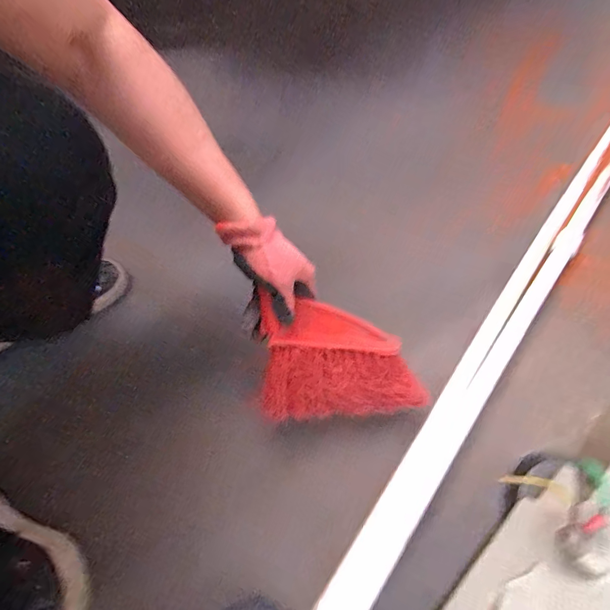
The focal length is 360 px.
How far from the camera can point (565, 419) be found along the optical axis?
528mm

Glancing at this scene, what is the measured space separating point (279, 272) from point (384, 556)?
37.8cm

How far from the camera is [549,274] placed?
572 millimetres

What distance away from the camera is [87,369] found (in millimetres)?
582

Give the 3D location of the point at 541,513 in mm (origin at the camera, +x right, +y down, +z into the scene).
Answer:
(262, 230, 399)

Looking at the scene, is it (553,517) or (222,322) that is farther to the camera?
(222,322)

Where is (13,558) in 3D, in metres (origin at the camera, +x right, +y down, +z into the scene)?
(-0.326, 0.283, 0.403)

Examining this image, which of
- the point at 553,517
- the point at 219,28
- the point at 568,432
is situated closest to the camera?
the point at 553,517

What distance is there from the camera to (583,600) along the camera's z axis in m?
0.321

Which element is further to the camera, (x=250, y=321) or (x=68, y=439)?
(x=68, y=439)

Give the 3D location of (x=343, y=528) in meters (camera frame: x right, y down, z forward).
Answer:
(0.048, 0.280, 0.450)

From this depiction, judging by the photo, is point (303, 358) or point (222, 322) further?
point (222, 322)

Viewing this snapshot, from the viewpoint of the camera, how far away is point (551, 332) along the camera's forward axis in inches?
23.19

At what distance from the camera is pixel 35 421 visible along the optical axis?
533 millimetres

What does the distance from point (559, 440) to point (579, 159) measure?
505 mm

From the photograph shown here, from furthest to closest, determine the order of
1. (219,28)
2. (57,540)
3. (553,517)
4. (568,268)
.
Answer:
(219,28), (568,268), (57,540), (553,517)

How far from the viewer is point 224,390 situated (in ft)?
1.911

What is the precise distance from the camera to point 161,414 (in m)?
0.582

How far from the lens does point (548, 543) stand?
0.380m

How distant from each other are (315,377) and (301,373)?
0.018 m

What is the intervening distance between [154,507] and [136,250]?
38.7 centimetres

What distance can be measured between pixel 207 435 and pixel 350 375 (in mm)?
277

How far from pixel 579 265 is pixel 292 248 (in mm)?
503
